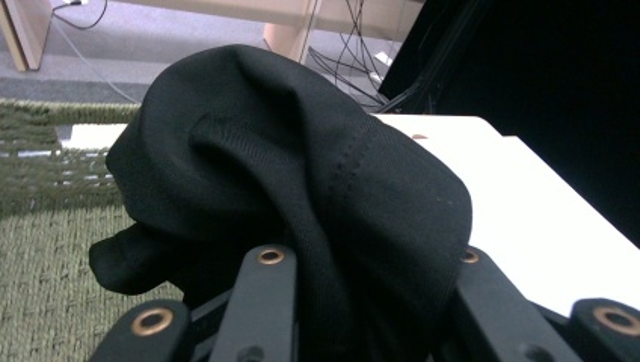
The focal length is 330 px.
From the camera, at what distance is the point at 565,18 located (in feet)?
3.619

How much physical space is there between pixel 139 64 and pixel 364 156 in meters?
1.922

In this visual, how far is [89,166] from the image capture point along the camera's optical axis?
0.285 metres

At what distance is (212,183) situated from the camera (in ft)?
0.298

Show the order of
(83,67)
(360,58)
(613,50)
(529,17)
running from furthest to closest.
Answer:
(360,58) > (83,67) > (529,17) > (613,50)

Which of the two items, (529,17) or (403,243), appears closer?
(403,243)

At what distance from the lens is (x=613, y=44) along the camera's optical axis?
1.000 meters

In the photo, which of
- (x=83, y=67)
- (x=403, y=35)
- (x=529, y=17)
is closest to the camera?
(x=529, y=17)

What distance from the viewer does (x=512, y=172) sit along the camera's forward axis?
0.600 m

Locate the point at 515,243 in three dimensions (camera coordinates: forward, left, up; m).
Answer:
(0.469, -0.281, -0.090)

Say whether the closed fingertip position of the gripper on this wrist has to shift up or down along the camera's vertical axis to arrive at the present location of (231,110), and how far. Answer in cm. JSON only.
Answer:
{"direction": "up", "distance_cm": 2.7}

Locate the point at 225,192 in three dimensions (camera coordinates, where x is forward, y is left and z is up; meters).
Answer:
(0.091, 0.026, -0.003)

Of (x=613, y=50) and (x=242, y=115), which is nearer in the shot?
(x=242, y=115)

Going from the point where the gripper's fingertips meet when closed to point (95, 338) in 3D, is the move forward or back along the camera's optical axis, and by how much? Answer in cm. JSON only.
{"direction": "forward", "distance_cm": 12.4}

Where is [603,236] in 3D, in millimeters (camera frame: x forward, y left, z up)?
(536, -467, -91)

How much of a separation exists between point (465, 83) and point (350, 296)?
1.622m

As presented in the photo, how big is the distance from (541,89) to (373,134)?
1408 millimetres

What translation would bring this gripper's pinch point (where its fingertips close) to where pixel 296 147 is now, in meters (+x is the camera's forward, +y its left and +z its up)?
(-0.027, 0.016, 0.016)

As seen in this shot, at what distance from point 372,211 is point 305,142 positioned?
0.079ft

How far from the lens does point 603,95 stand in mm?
1029

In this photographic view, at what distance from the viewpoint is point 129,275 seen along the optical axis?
110 mm

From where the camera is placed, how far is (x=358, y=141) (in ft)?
0.253

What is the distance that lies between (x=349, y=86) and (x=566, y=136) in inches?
46.18

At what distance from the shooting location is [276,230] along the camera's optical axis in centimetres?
9.3

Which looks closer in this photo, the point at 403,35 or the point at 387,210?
the point at 387,210

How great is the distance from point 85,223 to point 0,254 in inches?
2.24

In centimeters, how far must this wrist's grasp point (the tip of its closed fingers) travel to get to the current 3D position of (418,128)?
58.4
